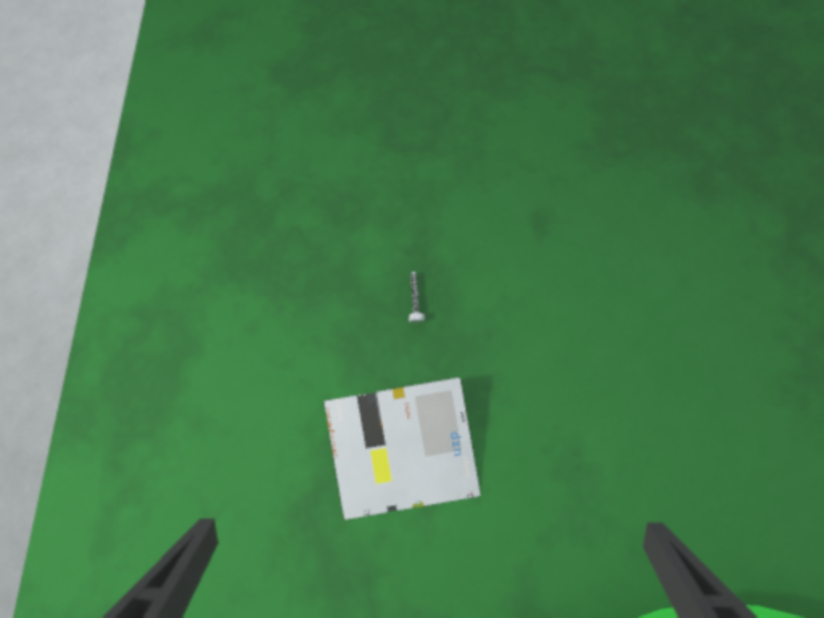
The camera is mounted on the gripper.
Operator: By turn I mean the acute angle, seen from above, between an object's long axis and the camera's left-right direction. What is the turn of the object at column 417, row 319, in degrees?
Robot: Approx. 87 degrees.
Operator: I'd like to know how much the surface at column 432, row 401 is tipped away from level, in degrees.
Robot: Approx. 18 degrees.
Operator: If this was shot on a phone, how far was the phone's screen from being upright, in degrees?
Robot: Approx. 72 degrees.
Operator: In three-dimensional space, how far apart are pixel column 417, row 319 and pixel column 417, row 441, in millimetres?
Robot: Approx. 74 millimetres.
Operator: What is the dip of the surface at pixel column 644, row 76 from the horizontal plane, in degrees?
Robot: Approx. 0 degrees.
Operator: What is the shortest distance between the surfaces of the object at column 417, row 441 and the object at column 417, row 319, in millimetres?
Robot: Approx. 42 millimetres.
